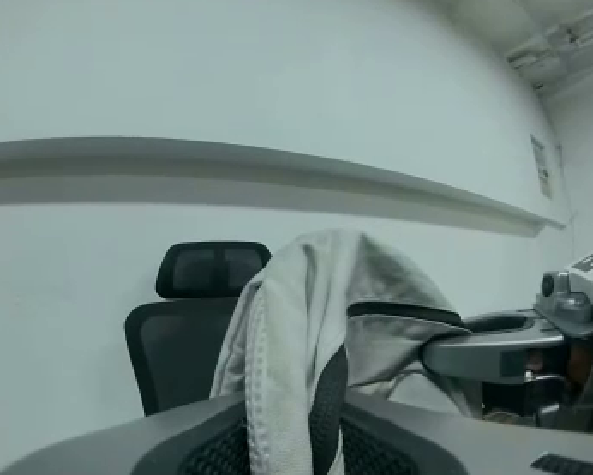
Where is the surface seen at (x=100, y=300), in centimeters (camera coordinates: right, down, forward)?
(-59.3, 18.1, 64.7)

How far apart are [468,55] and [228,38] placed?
1.758 metres

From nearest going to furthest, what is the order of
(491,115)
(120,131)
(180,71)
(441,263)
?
(120,131) → (180,71) → (441,263) → (491,115)

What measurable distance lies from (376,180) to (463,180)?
500 millimetres

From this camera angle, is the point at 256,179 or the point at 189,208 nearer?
the point at 189,208

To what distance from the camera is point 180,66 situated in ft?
2.279

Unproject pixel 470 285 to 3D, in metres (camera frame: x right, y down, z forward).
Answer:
(1.003, 0.257, 1.322)

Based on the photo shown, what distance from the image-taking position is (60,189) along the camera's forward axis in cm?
64.5

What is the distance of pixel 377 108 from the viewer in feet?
3.251

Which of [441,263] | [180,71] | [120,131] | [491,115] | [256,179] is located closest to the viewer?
[120,131]

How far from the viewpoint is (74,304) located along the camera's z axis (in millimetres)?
613

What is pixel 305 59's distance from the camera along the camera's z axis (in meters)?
0.885

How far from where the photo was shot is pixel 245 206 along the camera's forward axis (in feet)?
2.887

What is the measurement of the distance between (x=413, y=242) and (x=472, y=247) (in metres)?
0.524

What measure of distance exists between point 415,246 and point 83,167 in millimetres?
1369

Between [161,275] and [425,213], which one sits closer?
[161,275]

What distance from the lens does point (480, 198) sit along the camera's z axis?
4.190ft

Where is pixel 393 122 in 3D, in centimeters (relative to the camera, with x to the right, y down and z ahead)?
(40.1, -48.1, 101.4)

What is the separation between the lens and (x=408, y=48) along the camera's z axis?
1.180m

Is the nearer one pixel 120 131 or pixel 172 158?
pixel 120 131

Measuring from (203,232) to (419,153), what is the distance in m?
0.931

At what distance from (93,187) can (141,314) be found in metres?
0.441

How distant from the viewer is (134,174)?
748 mm
